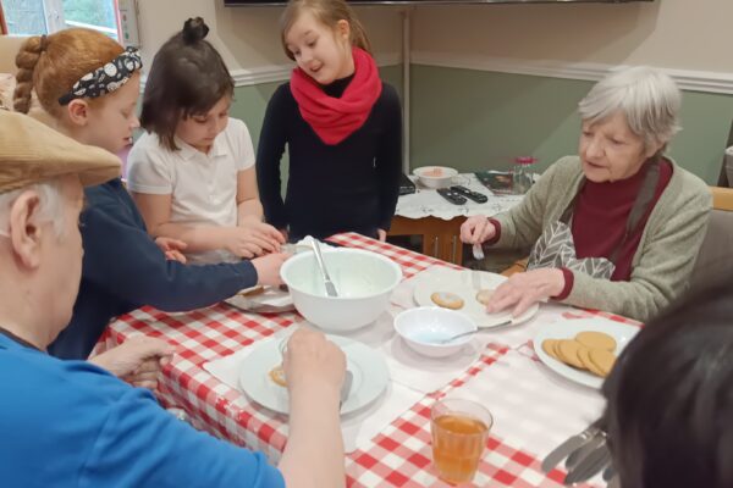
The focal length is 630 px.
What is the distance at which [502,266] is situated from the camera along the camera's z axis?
237cm

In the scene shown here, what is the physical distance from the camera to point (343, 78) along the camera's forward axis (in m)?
2.04

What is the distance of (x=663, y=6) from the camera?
2.85 meters

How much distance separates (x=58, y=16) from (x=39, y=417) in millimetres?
4264

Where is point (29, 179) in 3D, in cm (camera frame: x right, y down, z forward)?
(-37, -7, 69)

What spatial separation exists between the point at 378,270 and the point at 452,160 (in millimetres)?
2580

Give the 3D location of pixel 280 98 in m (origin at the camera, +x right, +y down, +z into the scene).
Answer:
(-0.28, -0.48, 2.06)

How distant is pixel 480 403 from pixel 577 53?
261 centimetres

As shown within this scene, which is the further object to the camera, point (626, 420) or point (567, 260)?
point (567, 260)

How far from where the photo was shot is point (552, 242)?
172cm

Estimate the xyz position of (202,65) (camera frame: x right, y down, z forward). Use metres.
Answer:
(-0.41, -0.45, 1.58)

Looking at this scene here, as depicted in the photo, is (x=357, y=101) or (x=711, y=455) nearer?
(x=711, y=455)

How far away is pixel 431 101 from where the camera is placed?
379cm

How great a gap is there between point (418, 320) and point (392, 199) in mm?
1034

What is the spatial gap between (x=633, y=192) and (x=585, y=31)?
72.0 inches

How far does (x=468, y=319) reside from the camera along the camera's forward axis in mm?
1224

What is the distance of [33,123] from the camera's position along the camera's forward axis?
0.70 meters

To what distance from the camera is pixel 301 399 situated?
3.04ft

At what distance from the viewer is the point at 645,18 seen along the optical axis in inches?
115

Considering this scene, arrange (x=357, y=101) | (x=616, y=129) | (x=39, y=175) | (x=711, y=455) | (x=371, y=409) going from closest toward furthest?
(x=711, y=455) → (x=39, y=175) → (x=371, y=409) → (x=616, y=129) → (x=357, y=101)

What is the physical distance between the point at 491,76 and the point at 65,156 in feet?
10.1

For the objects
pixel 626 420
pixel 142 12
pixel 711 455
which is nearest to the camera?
pixel 711 455

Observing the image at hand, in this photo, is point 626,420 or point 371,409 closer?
point 626,420
